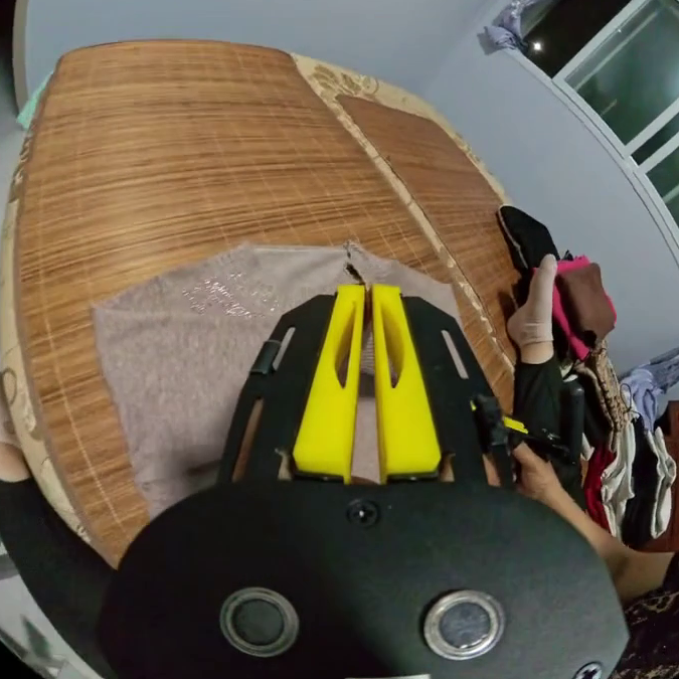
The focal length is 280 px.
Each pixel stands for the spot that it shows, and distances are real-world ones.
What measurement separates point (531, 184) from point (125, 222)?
239.8 cm

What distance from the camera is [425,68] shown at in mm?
1651

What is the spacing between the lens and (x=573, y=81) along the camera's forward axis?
105.4 cm

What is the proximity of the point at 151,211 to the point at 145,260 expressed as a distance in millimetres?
101

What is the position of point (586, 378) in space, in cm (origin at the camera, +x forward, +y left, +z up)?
(65.9, -74.0, -15.2)

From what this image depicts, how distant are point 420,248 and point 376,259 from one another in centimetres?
17.2

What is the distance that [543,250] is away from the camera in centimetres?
93.5

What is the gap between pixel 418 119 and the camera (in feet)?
3.614

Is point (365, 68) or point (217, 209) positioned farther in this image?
point (365, 68)

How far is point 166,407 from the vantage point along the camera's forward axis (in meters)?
0.333

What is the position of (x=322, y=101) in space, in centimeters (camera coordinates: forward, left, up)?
(77.0, 8.0, 82.4)

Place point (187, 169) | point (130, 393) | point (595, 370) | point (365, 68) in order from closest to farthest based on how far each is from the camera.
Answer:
point (130, 393)
point (187, 169)
point (595, 370)
point (365, 68)

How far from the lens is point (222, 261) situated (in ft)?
1.408

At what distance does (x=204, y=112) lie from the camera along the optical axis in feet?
1.732

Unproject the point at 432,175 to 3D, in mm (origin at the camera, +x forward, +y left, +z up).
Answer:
(889, -335, 594)

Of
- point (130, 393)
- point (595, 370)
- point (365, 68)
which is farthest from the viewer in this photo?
point (365, 68)

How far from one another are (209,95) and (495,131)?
2.172 meters

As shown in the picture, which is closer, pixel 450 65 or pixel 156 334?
pixel 156 334

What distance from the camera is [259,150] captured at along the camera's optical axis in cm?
56.1

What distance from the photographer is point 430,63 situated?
1603 mm

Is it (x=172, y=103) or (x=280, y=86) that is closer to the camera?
(x=172, y=103)

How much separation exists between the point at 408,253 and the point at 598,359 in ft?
2.203
